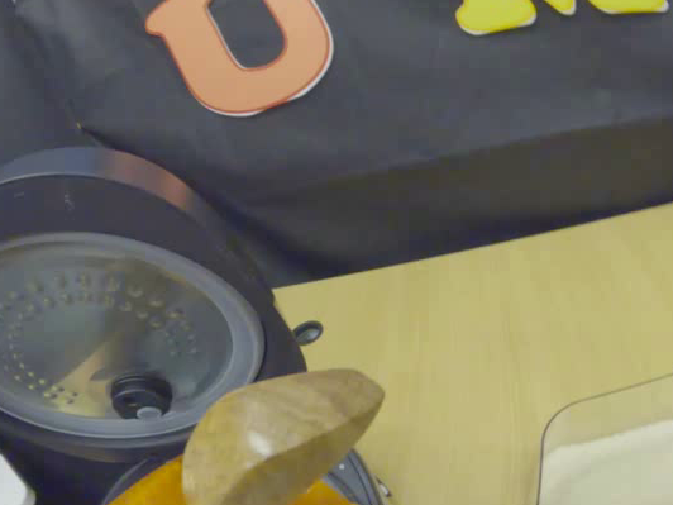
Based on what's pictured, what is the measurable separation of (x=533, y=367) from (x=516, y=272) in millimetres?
194

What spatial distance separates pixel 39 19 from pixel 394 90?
775mm

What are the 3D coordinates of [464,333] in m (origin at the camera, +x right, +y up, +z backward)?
(0.169, -0.109, -0.509)

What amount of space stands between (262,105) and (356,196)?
23.1 cm

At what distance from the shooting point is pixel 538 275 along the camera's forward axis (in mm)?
552

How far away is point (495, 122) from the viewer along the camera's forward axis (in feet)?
1.81

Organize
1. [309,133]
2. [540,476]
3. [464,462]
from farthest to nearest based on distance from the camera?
[309,133] > [464,462] > [540,476]

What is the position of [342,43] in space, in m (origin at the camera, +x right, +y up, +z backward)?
(0.032, 0.354, -0.560)

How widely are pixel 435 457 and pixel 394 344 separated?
0.650ft

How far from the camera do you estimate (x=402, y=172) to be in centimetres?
65.4

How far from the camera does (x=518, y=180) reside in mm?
597

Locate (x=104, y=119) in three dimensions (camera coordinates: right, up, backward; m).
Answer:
(-0.458, 0.336, -0.738)

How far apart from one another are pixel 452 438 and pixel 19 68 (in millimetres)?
1063

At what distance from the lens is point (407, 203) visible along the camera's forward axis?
0.69m

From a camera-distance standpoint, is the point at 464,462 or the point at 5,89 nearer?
the point at 464,462

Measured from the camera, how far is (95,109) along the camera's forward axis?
72.9 centimetres

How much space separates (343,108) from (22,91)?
67.4 centimetres

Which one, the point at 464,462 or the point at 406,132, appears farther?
the point at 406,132

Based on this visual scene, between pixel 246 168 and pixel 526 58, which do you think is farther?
pixel 246 168

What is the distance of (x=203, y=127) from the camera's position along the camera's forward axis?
703 mm

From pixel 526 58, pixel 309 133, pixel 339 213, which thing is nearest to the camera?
pixel 526 58

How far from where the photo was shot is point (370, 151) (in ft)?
2.12

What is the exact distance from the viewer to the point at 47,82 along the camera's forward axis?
695 millimetres
